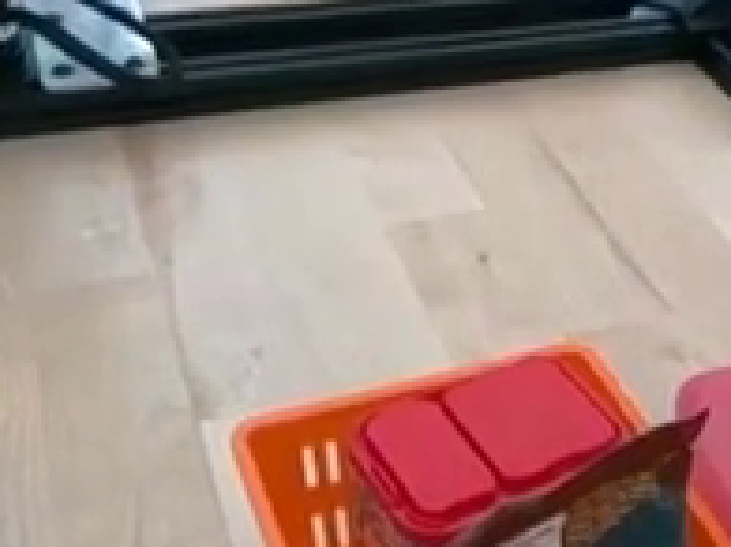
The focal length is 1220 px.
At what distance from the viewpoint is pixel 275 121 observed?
609 millimetres

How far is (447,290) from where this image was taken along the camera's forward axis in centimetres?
50.0

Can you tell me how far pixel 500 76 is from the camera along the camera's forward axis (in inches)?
25.22

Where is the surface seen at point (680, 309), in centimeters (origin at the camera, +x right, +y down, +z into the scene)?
(12.8, 1.4, 48.2)

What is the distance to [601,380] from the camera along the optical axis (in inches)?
14.36

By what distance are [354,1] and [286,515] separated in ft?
1.217

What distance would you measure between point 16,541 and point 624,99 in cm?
36.8

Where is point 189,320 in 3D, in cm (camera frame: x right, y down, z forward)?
(-6.3, 1.8, 49.0)

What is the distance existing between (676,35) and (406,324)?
27.0cm

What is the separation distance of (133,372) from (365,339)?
0.269 ft

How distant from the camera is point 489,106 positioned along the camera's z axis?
0.619 meters

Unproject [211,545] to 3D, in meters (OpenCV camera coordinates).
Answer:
(-0.045, 0.085, 0.397)

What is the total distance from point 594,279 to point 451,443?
0.210 metres

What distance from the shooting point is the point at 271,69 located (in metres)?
0.614

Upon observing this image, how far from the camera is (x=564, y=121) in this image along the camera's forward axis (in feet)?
1.994

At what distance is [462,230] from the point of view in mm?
534

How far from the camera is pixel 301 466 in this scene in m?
0.366
